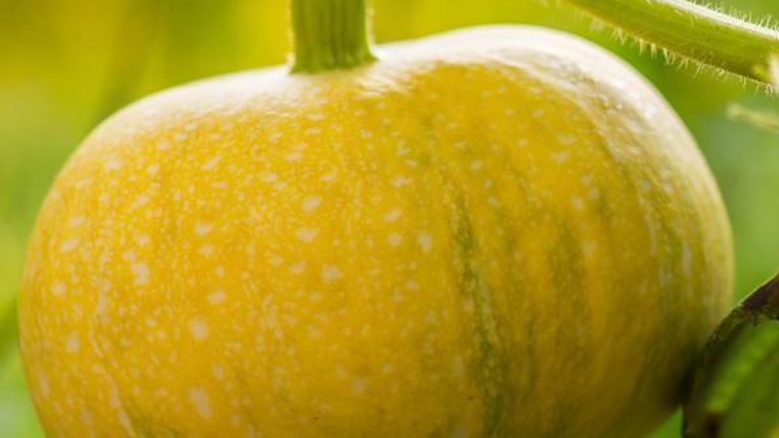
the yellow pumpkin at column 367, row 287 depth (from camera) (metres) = 0.485
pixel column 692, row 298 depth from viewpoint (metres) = 0.514
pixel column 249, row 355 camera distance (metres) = 0.490
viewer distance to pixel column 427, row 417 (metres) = 0.488
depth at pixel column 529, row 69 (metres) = 0.526
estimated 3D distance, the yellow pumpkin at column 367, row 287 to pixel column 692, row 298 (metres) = 0.081
